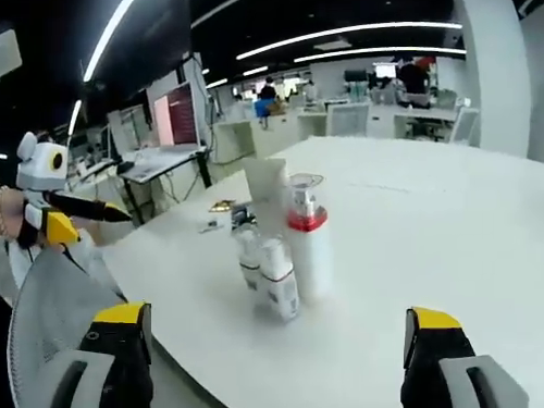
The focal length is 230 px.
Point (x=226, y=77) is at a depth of 4.859 m.
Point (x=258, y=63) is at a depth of 4.781 m.
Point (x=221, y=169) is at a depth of 3.669 m.
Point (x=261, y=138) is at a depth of 3.068 m.
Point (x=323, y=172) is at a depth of 0.716 m.
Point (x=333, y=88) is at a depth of 4.784 m.
